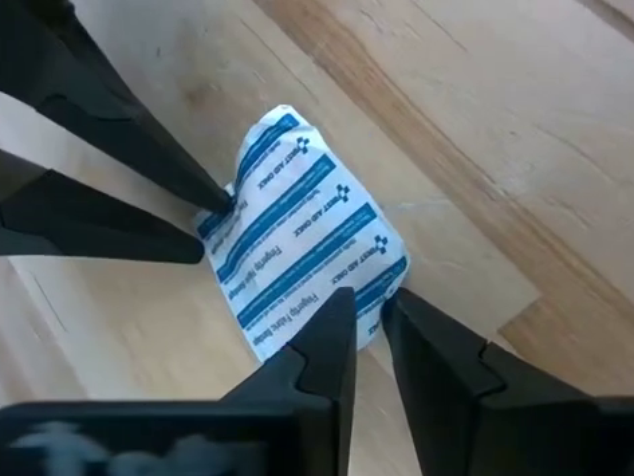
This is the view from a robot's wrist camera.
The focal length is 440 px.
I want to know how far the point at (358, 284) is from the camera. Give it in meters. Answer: 0.09
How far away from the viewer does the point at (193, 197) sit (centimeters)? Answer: 10
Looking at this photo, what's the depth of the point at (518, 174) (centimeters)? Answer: 7
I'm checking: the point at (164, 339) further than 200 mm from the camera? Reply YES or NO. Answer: NO.
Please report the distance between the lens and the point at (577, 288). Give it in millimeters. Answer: 69
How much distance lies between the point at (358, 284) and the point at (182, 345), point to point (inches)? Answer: 2
